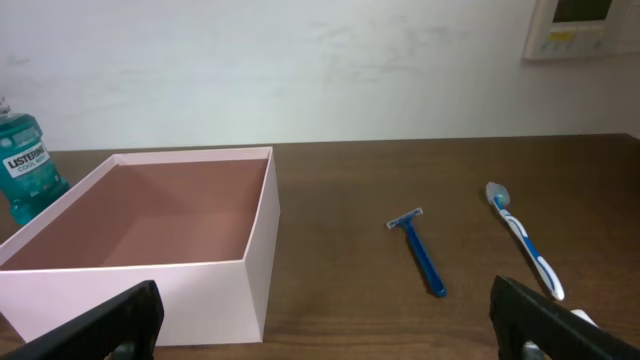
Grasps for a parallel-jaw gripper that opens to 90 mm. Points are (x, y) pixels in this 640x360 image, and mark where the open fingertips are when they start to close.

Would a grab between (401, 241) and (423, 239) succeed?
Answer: Yes

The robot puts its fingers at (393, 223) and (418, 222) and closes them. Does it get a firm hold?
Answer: No

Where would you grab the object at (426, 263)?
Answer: [[393, 247], [434, 241]]

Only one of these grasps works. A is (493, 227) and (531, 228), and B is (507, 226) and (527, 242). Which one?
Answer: A

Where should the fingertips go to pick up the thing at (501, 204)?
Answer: [[503, 234], [530, 234]]

